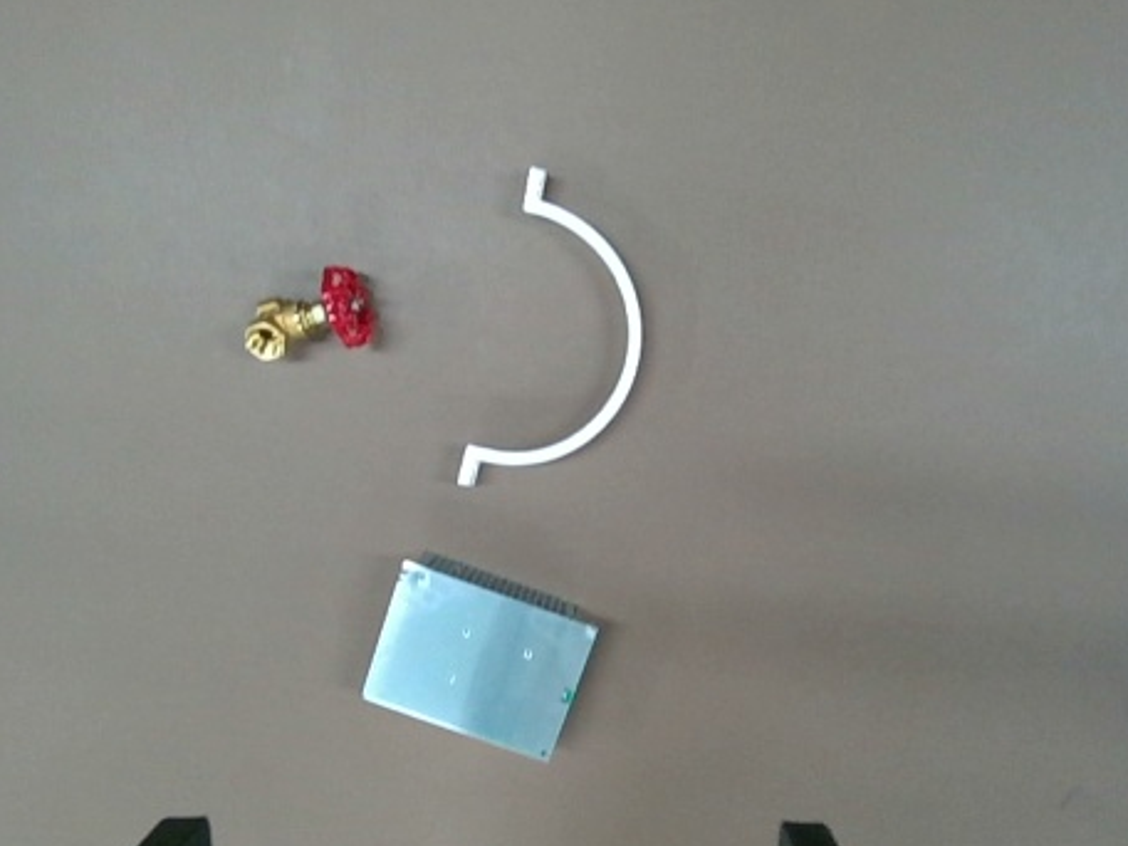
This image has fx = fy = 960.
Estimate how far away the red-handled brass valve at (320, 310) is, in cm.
59.6
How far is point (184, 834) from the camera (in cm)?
14.4
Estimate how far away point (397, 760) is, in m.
0.67
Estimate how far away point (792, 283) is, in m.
0.59
